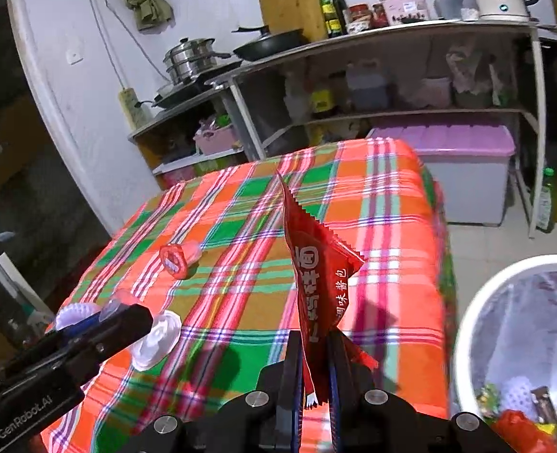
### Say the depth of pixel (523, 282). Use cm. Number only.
22.2

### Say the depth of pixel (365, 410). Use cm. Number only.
6.6

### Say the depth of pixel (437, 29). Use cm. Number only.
60.6

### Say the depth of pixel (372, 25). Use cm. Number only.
89.2

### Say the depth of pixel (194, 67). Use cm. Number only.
118.4

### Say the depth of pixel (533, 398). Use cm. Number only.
19.8

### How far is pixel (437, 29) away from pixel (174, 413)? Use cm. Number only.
97.2

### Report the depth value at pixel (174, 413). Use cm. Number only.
19.0

